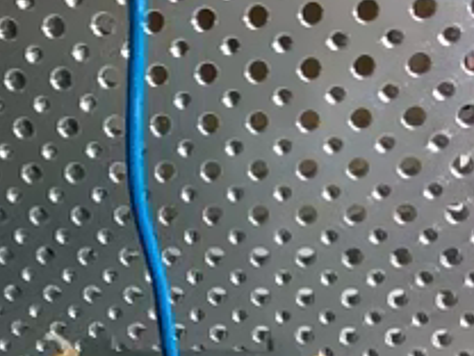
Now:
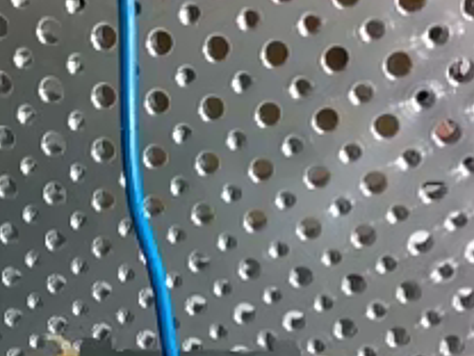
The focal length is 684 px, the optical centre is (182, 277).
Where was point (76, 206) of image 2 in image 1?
[185, 181]
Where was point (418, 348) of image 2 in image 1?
out of view
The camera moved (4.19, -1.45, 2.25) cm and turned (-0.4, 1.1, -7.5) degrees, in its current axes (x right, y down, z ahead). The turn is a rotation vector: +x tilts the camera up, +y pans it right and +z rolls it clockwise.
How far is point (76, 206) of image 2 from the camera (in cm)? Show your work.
Same point in image 1: (185, 181)
Lens distortion: small
Corrected for the turn = (185, 181) rotated by (0.4, -1.1, 7.5) degrees = (185, 177)
Disparity in x = 185 - 76 = 109 px
Pixels from centre = 185 - 182 = 3 px
Depth = (focal length * move right - pixels from centre * move ahead) / disparity = (684 * 4.19 - 3 * 2.25) / 109 = (2865.96 - 6.75) / 109 = 2859.21 / 109 = 26.2 cm
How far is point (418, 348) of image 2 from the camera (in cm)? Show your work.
Same point in image 1: out of view, so can't triangulate
Depth ~ 25.7 cm
